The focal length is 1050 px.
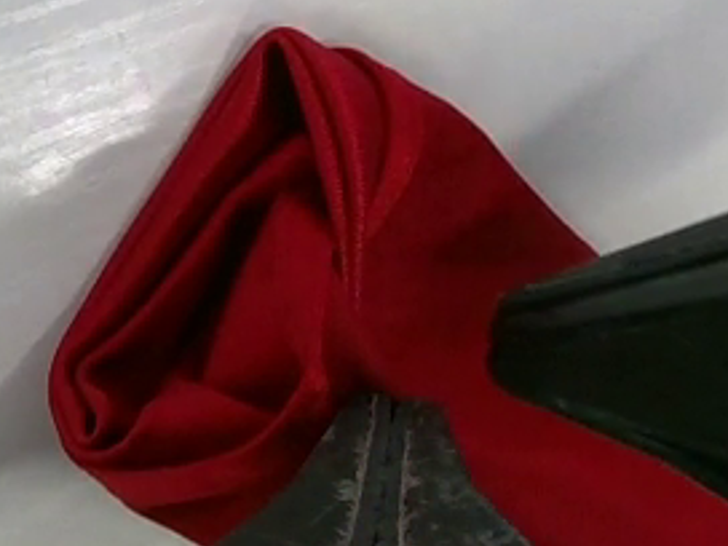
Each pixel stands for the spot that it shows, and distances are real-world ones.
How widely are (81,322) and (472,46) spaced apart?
8.2 cm

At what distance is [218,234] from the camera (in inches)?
6.16

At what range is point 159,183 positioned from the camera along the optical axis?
15.7 centimetres

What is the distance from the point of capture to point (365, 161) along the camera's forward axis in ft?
0.507

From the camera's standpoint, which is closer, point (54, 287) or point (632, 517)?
point (54, 287)

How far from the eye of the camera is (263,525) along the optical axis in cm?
9.6

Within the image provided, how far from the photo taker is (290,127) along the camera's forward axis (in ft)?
0.528

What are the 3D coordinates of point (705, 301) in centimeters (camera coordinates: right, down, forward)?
(4.4, 0.4, 13.3)

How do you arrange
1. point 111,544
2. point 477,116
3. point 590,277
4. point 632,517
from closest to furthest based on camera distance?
point 590,277, point 111,544, point 477,116, point 632,517

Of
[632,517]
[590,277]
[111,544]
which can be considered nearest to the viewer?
[590,277]

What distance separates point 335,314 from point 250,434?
0.070 ft

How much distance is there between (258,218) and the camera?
159 mm

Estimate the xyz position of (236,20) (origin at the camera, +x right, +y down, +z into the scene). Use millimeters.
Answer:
(-19, -37, 158)

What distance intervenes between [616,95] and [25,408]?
127mm

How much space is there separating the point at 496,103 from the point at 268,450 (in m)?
0.081

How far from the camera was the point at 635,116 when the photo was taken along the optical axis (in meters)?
0.215

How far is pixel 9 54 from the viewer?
0.140m

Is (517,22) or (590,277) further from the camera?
(517,22)

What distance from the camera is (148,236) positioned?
15.5cm

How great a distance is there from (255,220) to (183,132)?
17 mm

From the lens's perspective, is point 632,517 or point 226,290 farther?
point 632,517

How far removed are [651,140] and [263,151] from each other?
0.322ft

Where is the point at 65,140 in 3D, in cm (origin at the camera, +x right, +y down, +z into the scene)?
(-4.1, -1.8, 14.8)
